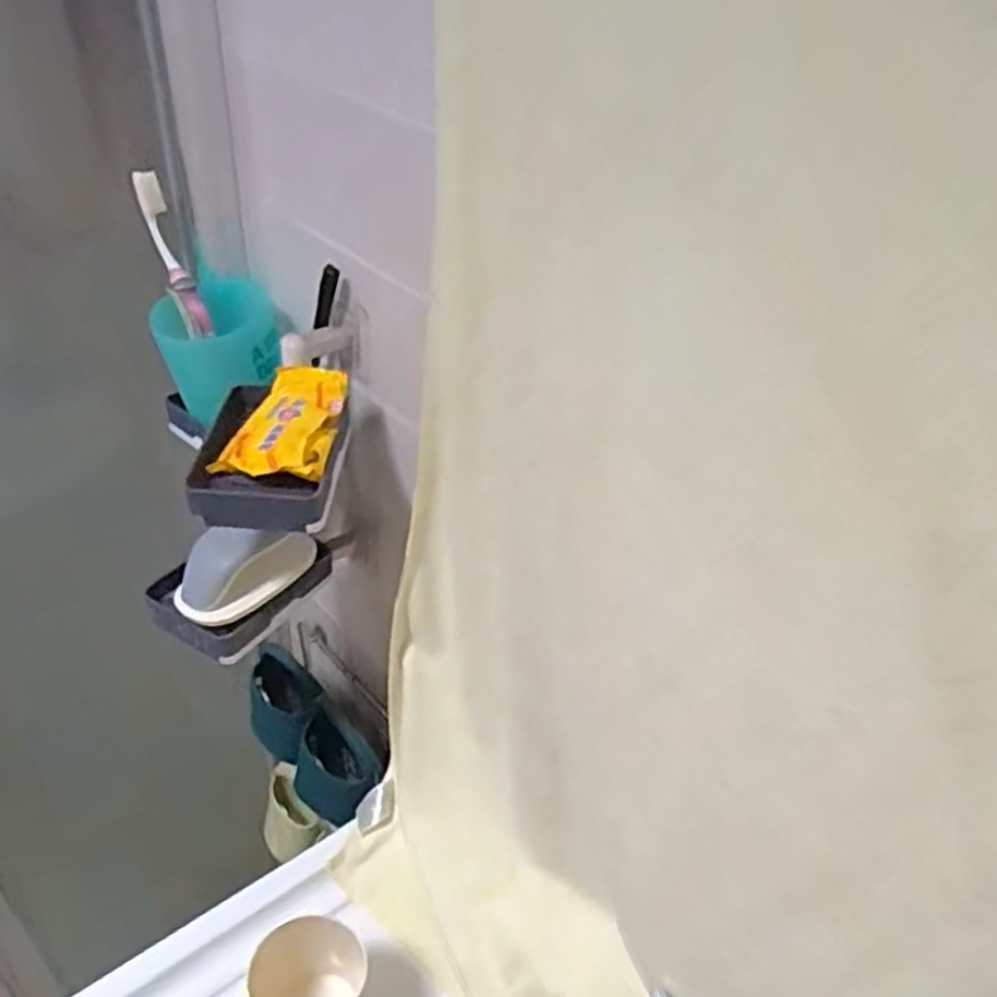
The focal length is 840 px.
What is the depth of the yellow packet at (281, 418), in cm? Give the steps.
Opposite edges: (208, 472), (347, 374)
Actual size across the line of sight ≈ 11.5 cm
Apparent size = √((347 − 208)² + (472 − 374)²) = 170 px
Distance = focal length × actual size ÷ apparent size = 840 × 11.5 ÷ 170 = 56.8 cm
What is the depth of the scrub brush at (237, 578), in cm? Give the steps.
Opposite edges: (184, 566), (313, 566)
Actual size across the line of sight ≈ 9.5 cm
Apparent size = 313 − 184 = 129 px
Distance = focal length × actual size ÷ apparent size = 840 × 9.5 ÷ 129 = 61.9 cm
